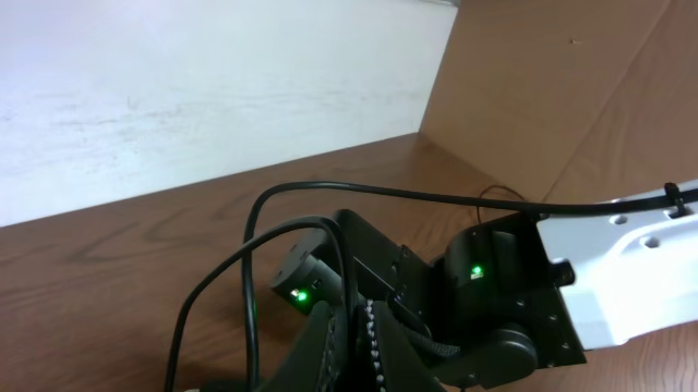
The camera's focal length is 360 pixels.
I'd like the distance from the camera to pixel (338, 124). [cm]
Maybe 84.1 cm.
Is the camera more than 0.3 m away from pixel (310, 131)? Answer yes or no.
Yes
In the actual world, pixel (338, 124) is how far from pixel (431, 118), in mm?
Approximately 351 mm.
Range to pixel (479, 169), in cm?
The camera is 98.6 cm from pixel (479, 169).
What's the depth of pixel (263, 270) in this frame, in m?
Approximately 0.527 m.
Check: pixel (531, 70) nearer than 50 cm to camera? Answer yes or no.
No
